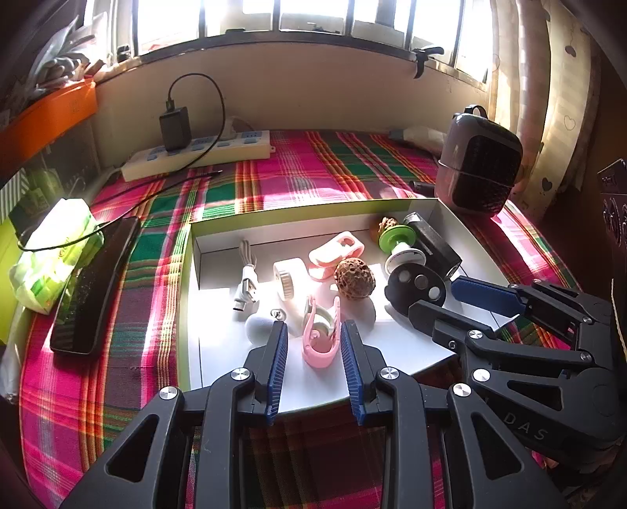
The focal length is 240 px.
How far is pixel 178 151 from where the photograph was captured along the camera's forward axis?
0.995ft

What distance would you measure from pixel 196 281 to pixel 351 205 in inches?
5.57

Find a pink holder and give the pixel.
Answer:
(336, 250)

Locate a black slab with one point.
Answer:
[91, 285]

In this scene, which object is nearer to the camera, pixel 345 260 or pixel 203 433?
pixel 203 433

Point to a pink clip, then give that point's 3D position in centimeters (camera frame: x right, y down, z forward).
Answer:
[319, 345], at (0.4, 4.7, 13.9)

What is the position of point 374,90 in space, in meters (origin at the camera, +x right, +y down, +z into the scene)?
(0.128, -0.368, 0.394)

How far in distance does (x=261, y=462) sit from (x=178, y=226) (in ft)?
0.737

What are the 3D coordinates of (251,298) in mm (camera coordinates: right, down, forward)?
(-42, 21, 158)

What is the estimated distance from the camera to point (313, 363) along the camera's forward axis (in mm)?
137

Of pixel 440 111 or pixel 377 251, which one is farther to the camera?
pixel 440 111

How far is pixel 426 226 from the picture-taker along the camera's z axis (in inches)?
7.86

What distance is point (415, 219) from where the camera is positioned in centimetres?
20.6

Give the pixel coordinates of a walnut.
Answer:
(354,274)

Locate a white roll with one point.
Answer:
(288, 276)

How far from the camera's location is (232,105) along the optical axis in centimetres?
36.9

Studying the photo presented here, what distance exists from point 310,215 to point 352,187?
118 mm

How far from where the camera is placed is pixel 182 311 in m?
0.126

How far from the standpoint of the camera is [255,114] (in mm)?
396

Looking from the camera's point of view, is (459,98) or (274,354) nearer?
(274,354)

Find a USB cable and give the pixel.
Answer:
[246, 282]

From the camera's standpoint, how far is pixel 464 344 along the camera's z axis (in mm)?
91

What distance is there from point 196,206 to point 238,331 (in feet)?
0.542
